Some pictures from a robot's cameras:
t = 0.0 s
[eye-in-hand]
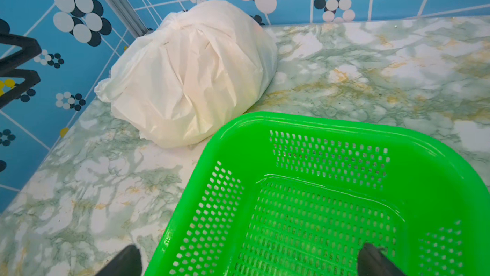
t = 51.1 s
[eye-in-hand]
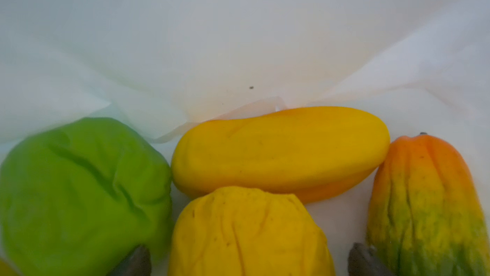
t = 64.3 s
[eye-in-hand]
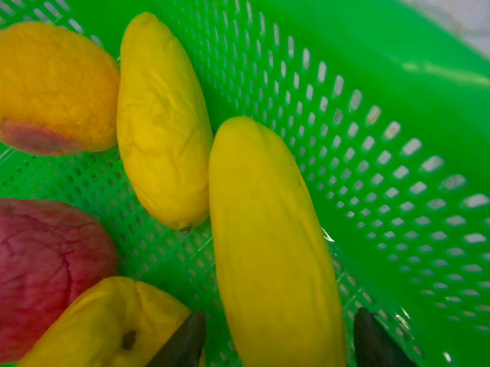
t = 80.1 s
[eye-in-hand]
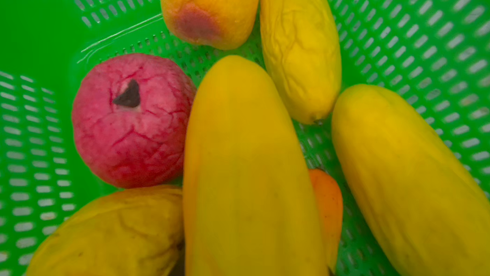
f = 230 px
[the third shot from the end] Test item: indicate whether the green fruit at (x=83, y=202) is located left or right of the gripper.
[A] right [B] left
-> B
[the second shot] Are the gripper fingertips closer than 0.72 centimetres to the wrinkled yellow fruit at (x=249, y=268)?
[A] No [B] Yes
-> A
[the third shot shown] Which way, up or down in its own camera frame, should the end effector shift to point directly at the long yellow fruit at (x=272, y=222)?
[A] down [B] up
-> B
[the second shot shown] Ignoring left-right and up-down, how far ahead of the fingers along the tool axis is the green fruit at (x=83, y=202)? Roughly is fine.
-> 1 centimetre
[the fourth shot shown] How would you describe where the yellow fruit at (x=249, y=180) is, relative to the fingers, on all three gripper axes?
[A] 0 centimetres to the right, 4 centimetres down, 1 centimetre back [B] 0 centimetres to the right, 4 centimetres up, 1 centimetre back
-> B
